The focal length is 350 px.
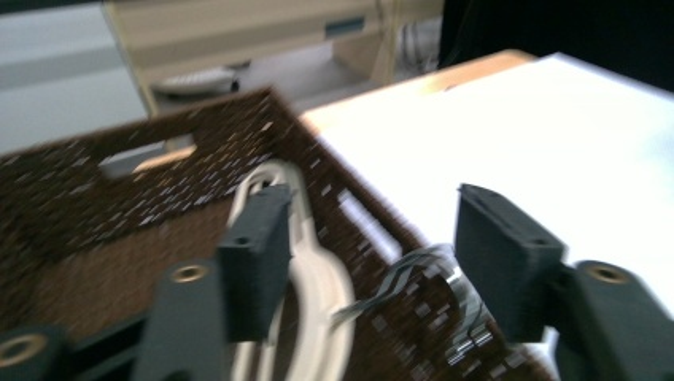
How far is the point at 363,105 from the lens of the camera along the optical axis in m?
0.585

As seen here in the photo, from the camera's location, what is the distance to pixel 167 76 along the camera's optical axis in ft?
4.328

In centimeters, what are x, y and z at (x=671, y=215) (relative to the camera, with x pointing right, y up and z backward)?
(35.8, -2.6, -36.7)

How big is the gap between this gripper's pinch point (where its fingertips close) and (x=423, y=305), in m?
0.134

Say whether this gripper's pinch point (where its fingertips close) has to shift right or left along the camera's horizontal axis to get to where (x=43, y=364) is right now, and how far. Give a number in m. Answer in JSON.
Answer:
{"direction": "left", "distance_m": 0.053}

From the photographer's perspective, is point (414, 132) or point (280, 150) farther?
point (414, 132)

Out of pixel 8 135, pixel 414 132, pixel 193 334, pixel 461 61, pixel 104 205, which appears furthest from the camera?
pixel 461 61

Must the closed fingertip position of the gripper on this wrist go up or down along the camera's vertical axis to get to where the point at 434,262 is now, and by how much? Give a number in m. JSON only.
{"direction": "down", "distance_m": 0.033}

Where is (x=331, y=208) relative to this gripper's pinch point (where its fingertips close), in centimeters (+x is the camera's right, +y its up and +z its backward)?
(-1.5, -0.8, -18.5)

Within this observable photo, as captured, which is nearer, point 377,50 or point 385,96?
point 385,96

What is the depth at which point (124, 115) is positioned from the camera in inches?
50.05

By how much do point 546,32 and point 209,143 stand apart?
1293 millimetres

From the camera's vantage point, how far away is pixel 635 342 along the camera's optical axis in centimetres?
4.9

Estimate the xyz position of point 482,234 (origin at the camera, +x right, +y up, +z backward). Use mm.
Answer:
(36, -11, -85)

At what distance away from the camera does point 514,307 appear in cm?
7.4

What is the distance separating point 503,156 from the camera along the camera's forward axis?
0.450 metres

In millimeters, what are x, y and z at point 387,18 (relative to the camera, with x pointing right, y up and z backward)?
(234, 814, -1619)

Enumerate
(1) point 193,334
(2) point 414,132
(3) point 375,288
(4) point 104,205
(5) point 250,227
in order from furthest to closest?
1. (2) point 414,132
2. (4) point 104,205
3. (3) point 375,288
4. (5) point 250,227
5. (1) point 193,334

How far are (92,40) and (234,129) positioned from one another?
43.12 inches

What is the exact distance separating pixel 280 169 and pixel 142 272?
0.165m

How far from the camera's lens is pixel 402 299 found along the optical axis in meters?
0.241

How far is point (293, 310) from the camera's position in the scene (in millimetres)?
294

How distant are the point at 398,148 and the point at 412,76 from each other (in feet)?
5.370

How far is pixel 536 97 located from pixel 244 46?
46.16 inches

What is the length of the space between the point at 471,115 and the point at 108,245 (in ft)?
1.650

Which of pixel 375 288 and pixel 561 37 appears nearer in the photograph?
pixel 375 288

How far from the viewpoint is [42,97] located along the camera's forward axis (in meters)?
1.120
